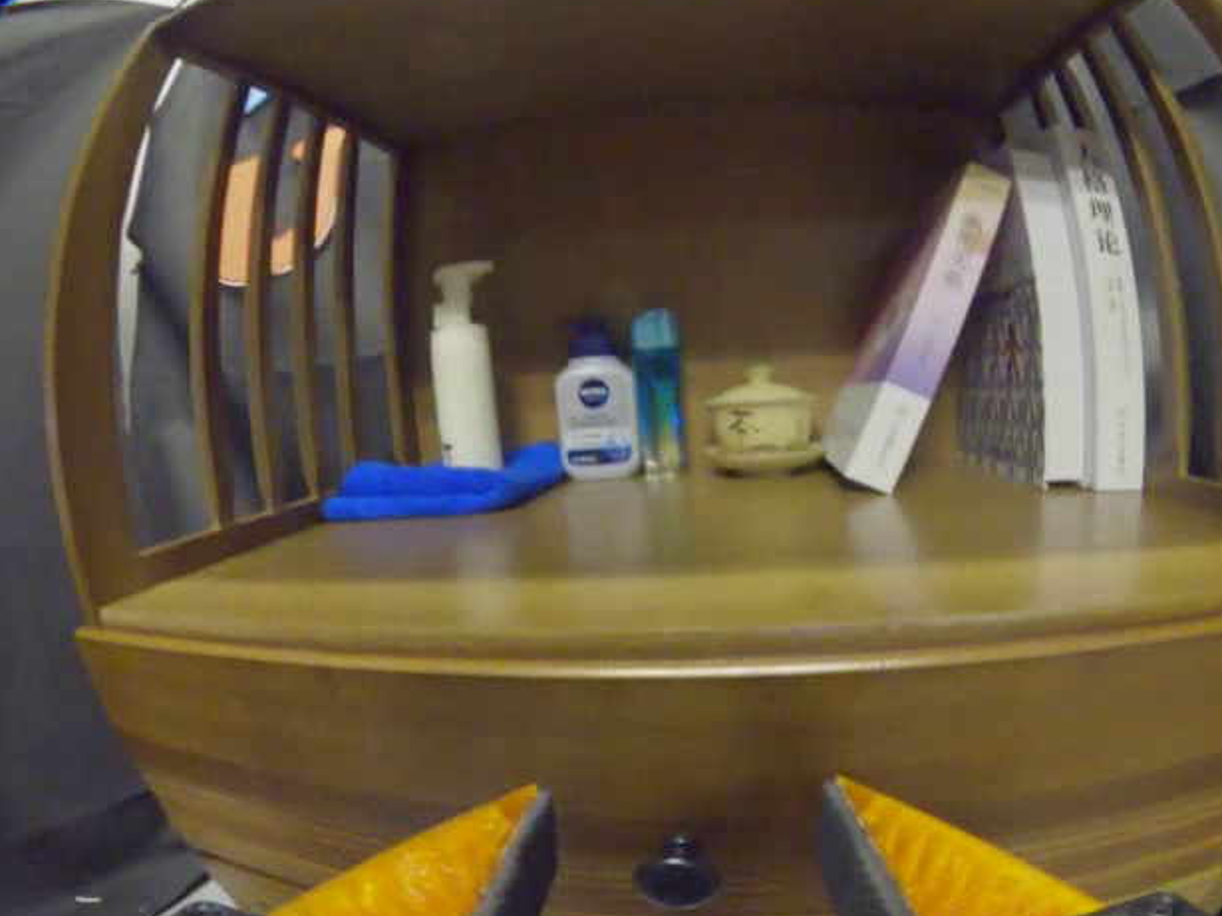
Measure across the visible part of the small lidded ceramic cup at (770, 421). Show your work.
Real span ≈ 7.3 cm
Edges: (710, 421), (815, 421)
Span in pixels = 815 - 710 = 105 px
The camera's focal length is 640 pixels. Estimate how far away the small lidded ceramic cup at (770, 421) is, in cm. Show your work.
Depth = focal length * real span / span in pixels = 640 * 7.3 / 105 = 44.5 cm
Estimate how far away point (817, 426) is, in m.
0.480
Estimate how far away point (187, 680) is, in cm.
18.3
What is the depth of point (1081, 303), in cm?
29.3
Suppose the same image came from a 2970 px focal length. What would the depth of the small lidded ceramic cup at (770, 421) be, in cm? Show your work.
Depth = focal length * real span / span in pixels = 2970 * 7.3 / 105 = 206.5 cm
